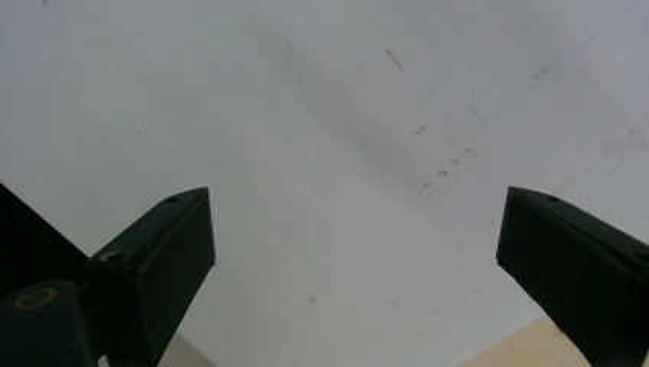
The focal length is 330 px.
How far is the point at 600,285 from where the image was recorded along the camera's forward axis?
6.2cm

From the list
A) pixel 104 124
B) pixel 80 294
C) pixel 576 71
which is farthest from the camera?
pixel 104 124

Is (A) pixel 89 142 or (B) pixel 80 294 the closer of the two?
(B) pixel 80 294

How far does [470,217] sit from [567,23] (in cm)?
10.7

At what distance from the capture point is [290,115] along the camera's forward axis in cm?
18.5

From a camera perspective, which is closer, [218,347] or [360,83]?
[360,83]

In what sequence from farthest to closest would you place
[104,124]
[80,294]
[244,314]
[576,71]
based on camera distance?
1. [244,314]
2. [104,124]
3. [576,71]
4. [80,294]

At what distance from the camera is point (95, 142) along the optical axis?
0.204 meters

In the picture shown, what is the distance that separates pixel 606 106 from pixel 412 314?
0.519 feet

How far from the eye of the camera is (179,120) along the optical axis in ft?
0.635

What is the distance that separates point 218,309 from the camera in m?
0.230

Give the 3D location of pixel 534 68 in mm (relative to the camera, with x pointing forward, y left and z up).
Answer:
(166, -106, 58)

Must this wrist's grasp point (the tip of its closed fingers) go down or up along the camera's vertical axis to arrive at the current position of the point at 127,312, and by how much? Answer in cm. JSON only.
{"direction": "down", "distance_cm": 1.7}

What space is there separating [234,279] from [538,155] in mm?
196

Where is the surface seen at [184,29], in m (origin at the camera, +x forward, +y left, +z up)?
(0.179, 0.075, 0.083)

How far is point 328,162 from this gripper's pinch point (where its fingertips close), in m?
0.081

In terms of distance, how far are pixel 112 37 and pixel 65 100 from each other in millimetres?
51

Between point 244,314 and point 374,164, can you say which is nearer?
point 374,164

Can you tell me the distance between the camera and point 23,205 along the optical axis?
0.231 m

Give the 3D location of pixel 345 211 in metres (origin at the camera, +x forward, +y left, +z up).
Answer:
(0.199, -0.013, -0.017)

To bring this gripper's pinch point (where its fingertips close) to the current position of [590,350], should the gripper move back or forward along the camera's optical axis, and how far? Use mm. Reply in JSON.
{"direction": "back", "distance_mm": 47}

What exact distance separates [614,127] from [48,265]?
376 millimetres

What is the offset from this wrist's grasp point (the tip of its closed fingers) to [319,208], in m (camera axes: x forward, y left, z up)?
(0.087, 0.012, -0.009)

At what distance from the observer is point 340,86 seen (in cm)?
17.8

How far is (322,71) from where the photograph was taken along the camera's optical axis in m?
0.177

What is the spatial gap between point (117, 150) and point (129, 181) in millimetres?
20

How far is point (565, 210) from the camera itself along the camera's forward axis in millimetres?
78
